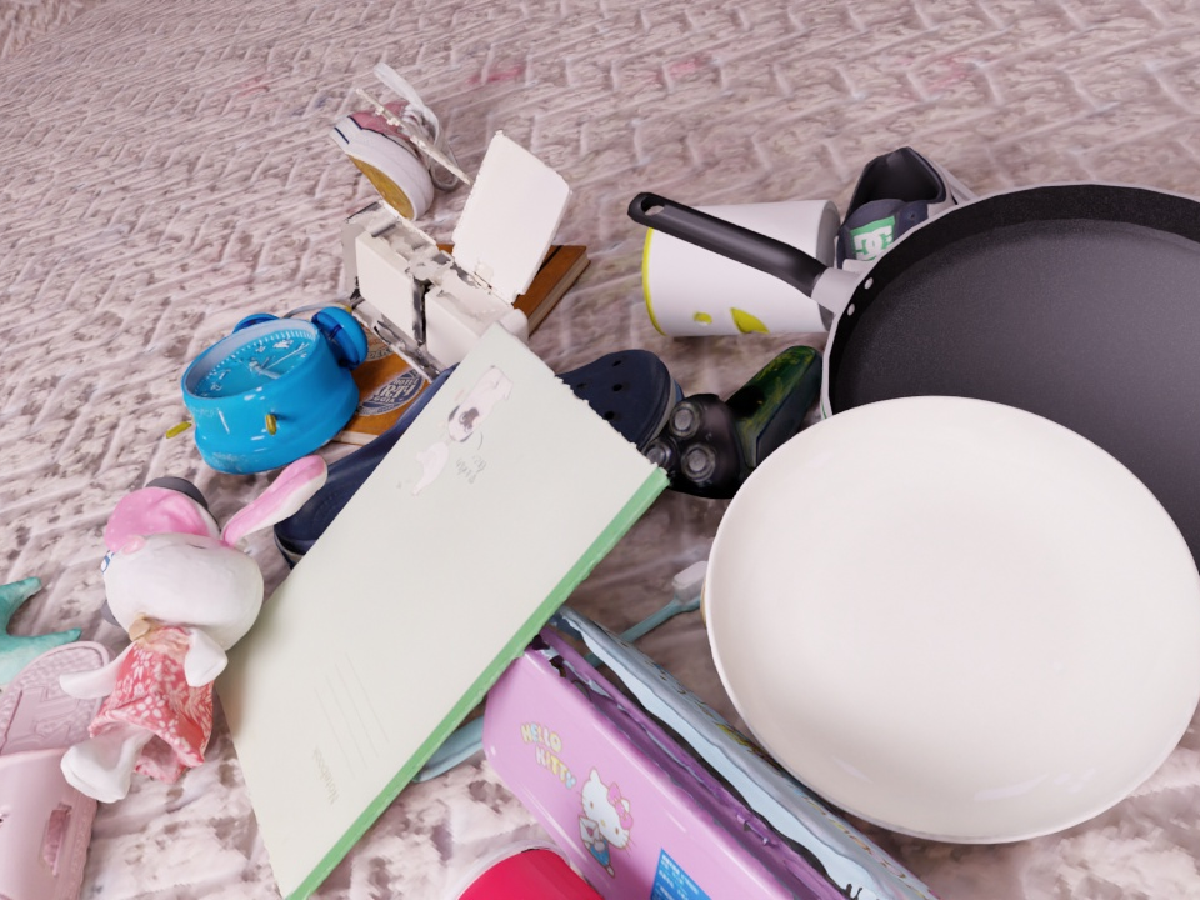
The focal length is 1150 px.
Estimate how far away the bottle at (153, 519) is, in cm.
71.9
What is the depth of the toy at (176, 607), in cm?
60.1
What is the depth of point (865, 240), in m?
0.59
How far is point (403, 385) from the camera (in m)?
0.83
